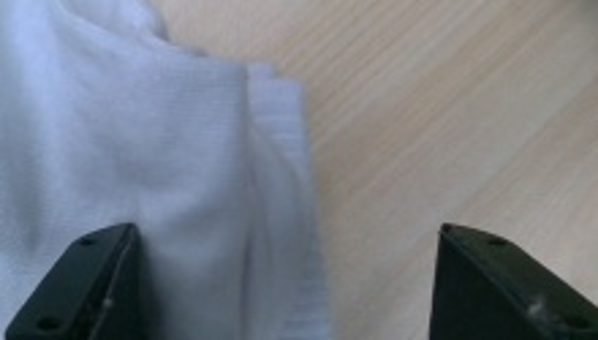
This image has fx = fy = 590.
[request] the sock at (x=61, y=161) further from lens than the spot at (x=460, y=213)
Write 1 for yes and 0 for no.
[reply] 0
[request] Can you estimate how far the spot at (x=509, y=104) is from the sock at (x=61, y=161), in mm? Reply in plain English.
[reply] Around 108 millimeters, point to point.
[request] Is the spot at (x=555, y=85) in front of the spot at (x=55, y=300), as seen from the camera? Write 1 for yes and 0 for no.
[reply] 0
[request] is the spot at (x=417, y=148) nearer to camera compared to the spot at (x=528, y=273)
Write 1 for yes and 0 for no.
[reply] 0
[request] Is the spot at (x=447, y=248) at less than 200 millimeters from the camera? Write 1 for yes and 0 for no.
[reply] 1
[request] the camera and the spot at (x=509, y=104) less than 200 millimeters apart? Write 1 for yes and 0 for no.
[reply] 1
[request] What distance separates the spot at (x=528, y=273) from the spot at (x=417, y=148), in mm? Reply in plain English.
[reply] Roughly 66 millimeters.
